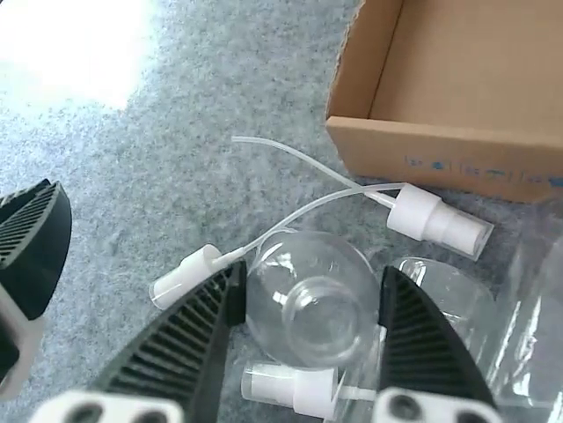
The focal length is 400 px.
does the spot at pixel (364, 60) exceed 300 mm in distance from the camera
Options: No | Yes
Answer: No
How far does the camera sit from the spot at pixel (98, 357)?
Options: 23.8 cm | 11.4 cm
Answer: 23.8 cm
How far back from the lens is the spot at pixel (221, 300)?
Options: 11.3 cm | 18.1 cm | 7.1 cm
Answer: 11.3 cm
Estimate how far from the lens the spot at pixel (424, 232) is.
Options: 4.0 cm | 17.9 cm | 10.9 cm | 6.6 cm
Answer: 17.9 cm
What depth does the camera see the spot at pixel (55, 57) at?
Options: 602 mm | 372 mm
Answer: 372 mm
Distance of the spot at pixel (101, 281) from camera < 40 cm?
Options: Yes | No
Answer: Yes
